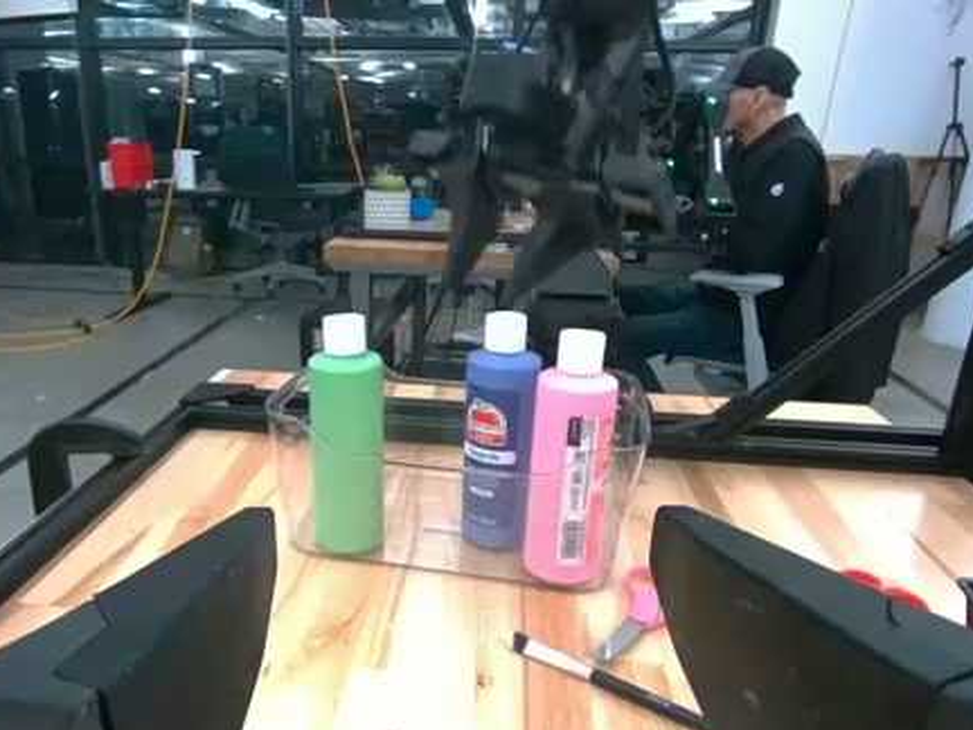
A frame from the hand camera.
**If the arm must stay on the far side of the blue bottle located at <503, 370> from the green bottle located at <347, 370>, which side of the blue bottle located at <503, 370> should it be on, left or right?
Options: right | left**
right

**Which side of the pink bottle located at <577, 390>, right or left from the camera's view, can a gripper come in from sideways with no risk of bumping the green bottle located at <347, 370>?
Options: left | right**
right

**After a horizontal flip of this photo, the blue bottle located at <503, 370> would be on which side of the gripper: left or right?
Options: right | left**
left

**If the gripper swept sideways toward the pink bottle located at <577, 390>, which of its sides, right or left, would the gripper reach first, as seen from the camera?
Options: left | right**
left

